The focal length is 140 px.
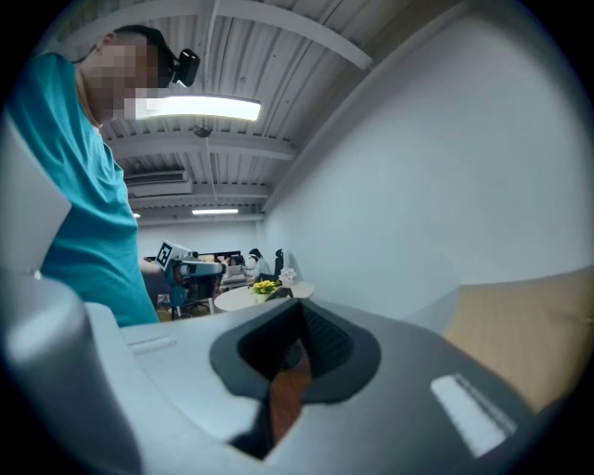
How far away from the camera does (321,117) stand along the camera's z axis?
138.3cm

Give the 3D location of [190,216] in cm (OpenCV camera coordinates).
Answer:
(-306.5, -51.9, 342.7)

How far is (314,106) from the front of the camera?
139.2 centimetres

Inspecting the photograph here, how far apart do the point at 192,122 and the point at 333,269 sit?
8.554ft

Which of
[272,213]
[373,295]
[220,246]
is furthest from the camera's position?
[220,246]

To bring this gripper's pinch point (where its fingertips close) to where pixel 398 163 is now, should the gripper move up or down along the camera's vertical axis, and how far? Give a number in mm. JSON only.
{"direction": "up", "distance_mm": 580}

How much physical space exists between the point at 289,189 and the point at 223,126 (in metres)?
1.49

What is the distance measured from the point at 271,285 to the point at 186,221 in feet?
12.65

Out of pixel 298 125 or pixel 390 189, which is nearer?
pixel 390 189

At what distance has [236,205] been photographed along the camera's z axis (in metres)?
4.22

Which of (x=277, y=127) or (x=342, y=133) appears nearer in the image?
(x=342, y=133)

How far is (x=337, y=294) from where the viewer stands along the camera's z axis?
1.56 m

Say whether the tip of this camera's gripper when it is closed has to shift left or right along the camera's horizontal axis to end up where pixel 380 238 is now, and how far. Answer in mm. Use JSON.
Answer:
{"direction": "right", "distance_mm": 682}

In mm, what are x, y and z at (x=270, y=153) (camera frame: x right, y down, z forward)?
(-410, -1202, 1890)

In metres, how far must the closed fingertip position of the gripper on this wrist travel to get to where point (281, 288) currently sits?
1.00

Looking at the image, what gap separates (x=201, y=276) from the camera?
270mm

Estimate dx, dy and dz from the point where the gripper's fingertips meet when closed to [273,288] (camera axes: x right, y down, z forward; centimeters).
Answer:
(-18.1, 35.5, 90.4)

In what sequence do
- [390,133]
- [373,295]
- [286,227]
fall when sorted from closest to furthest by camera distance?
[390,133], [373,295], [286,227]

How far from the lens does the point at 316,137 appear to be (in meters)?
1.54

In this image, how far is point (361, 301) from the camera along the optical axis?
1250 millimetres

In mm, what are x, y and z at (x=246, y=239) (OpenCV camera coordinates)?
(-1695, 163, 4432)

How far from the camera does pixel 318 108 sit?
1.42 metres

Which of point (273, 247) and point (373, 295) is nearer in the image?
point (373, 295)

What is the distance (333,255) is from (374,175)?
94.8 centimetres

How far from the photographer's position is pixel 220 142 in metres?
1.54

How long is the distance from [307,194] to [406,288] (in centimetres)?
166.9

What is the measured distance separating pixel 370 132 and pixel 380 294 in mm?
1430
